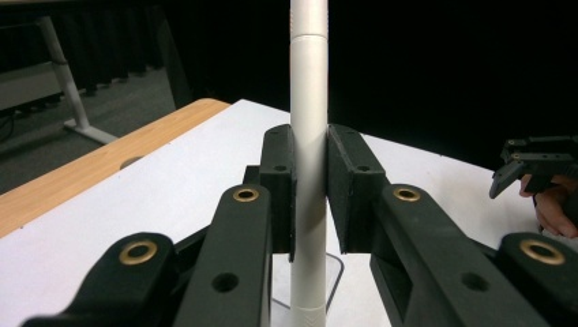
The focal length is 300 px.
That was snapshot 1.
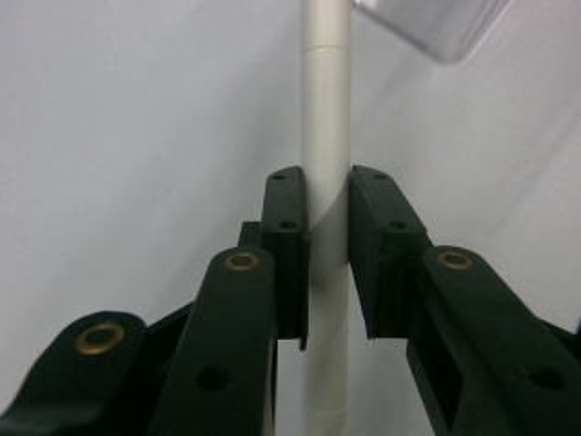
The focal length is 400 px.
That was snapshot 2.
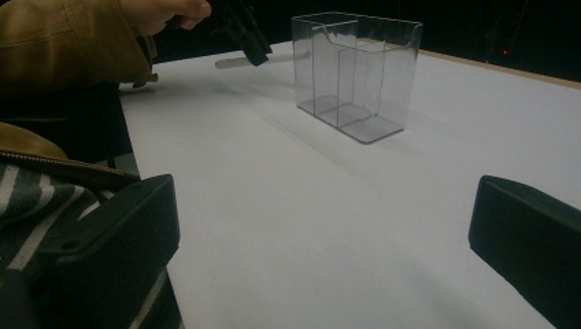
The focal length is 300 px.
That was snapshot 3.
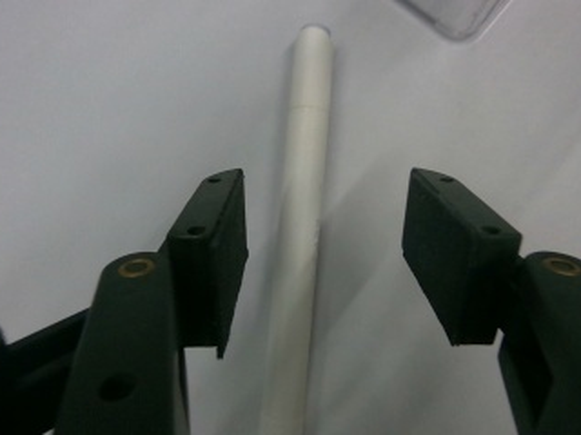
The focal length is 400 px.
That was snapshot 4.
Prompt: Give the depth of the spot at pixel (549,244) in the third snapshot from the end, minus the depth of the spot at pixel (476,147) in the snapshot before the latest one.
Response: -13.7 centimetres

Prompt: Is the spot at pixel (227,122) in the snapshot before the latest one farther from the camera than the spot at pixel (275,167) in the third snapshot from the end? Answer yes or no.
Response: yes

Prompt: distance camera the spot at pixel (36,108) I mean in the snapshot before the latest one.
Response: 35.9 centimetres

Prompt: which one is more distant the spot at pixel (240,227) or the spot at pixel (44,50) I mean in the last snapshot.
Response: the spot at pixel (44,50)

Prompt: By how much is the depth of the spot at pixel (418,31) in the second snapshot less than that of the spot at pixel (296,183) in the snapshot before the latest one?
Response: 8.2 centimetres

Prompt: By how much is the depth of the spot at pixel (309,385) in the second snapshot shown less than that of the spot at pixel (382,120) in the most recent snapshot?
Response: 2.7 centimetres

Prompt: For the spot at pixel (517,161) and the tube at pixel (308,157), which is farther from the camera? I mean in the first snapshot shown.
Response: the spot at pixel (517,161)

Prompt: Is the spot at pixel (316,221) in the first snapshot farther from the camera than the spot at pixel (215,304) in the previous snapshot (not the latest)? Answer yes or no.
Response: no

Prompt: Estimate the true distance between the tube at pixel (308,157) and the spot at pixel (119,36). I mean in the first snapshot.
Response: 258.7 centimetres

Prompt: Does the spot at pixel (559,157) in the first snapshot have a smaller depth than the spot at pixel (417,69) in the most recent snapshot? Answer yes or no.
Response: no

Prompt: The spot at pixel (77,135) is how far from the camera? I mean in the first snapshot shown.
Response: 165.7 centimetres

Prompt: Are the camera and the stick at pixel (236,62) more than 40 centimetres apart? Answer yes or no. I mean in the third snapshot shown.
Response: yes

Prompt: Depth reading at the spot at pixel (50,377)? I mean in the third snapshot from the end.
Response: 5.1 centimetres

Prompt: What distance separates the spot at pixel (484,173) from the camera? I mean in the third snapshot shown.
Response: 24.4 centimetres

